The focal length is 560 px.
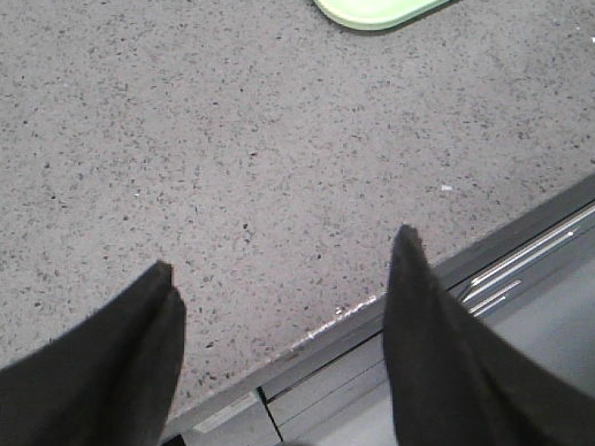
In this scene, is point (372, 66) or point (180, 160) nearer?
point (180, 160)

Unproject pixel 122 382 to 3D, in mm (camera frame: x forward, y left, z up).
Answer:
(88, 27, -24)

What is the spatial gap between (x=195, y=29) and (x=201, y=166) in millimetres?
95

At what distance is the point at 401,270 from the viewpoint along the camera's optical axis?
4.68 inches

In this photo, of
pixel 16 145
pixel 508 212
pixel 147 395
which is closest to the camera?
pixel 147 395

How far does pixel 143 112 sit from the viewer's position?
0.308 m

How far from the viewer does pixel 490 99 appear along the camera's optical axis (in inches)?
12.08

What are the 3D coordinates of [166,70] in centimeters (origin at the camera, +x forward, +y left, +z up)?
(31.9, 7.6, 8.8)

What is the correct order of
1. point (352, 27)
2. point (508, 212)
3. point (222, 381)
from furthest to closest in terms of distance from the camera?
point (352, 27) > point (508, 212) > point (222, 381)

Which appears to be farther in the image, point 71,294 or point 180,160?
point 180,160

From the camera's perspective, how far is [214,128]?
30.3cm

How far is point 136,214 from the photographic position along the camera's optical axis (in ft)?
0.928

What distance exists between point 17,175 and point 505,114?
0.853 ft

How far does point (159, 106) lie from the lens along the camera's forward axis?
0.309 meters

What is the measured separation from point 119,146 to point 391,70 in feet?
0.515

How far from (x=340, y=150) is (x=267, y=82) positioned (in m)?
0.060

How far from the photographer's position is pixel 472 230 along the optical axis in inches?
10.88

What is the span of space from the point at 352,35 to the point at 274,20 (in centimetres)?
4.8

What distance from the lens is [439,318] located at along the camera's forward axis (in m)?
0.097

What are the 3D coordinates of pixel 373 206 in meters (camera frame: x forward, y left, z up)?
(0.282, -0.038, 0.008)

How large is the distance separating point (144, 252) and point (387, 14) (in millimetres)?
195

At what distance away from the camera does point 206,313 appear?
10.33 inches

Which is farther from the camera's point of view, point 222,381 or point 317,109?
point 317,109
